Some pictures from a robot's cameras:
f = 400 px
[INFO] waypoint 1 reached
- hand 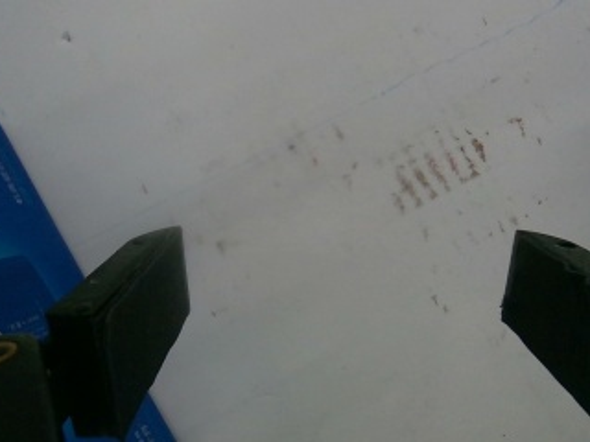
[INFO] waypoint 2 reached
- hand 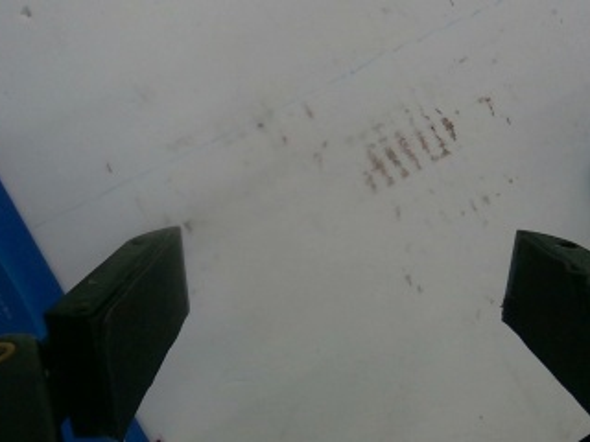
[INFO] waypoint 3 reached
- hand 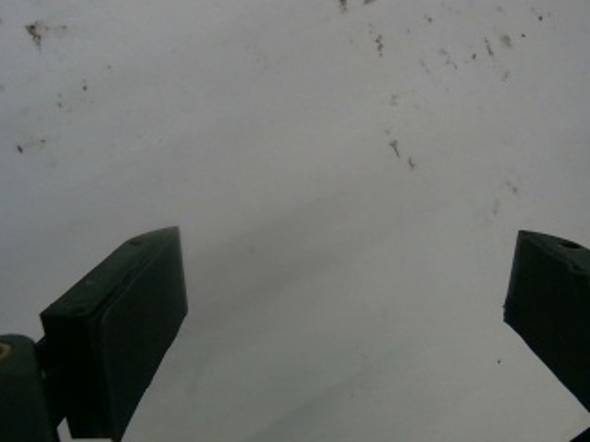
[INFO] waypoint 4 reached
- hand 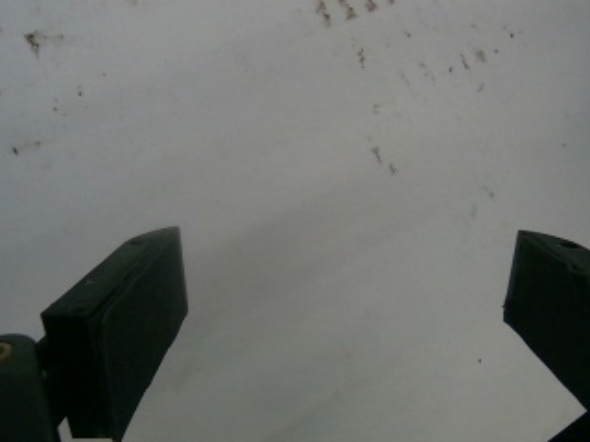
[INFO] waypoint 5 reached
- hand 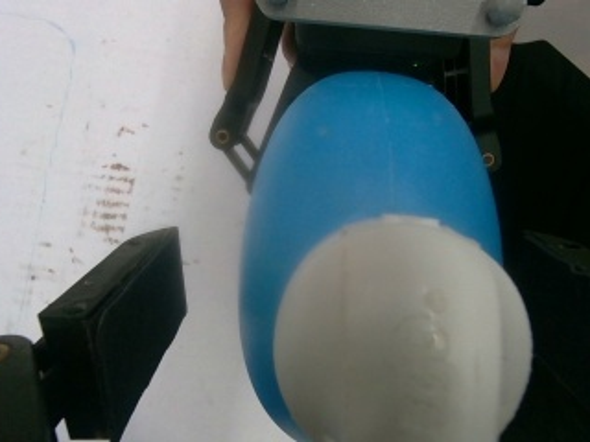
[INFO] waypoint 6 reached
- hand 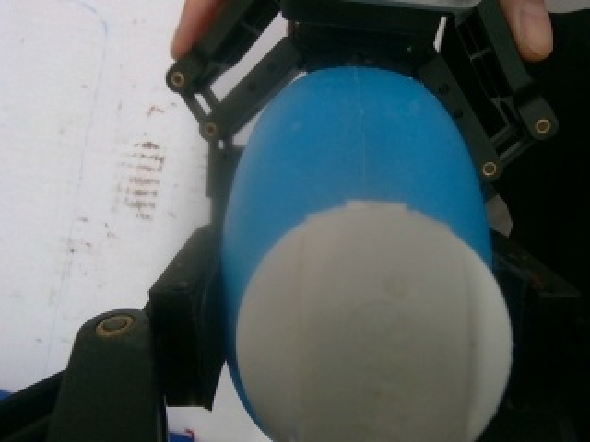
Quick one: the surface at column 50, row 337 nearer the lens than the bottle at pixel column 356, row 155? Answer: no
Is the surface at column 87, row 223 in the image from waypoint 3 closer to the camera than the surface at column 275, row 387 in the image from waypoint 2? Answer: yes
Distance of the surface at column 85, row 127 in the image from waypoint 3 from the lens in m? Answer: about 0.148 meters
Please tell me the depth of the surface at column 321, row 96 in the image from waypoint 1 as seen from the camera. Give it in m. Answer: about 0.254 meters
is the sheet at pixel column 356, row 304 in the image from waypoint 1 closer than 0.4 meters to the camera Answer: yes
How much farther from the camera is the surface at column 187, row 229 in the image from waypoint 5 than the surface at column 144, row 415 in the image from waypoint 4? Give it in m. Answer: 0.208 meters
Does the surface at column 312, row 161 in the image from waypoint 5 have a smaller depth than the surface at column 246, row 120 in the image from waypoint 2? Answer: yes
